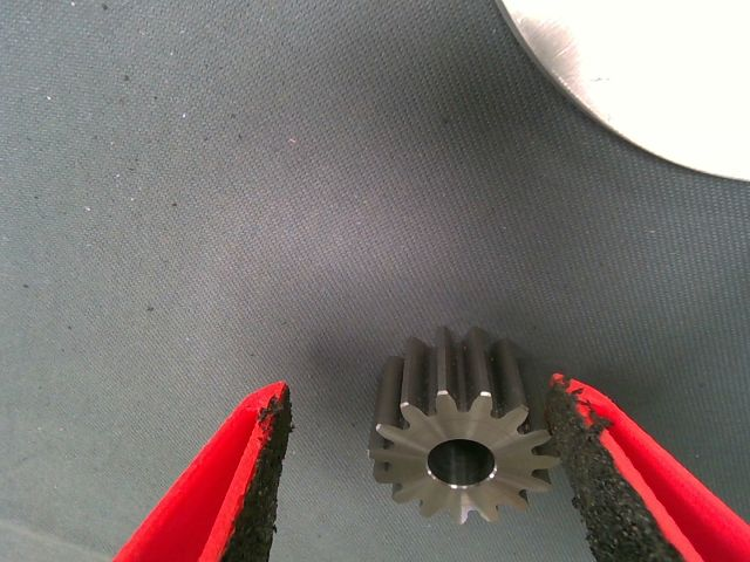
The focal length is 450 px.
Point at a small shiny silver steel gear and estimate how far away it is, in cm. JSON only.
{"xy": [425, 436], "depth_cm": 9.2}
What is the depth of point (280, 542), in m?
0.159
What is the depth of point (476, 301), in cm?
10.8
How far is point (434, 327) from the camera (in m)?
0.112
